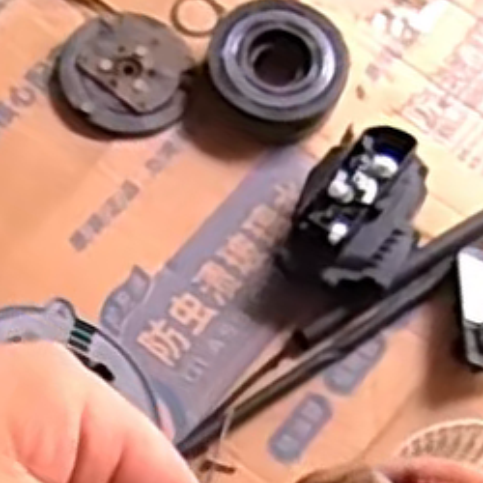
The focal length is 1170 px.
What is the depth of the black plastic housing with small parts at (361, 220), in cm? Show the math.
Edge pixels: (392, 126), (329, 292)
True size ≈ 12.9 cm
Apparent size = √((392 - 329)² + (292 - 126)²) = 178 px
Distance from the camera = focal length · true size / apparent size = 1170 · 12.9 / 178 = 84.8 cm
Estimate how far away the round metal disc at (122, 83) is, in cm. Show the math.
Edge pixels: (50, 75), (190, 75)
True size ≈ 11.0 cm
Apparent size = 190 - 50 = 140 px
Distance from the camera = focal length · true size / apparent size = 1170 · 11.0 / 140 = 91.9 cm
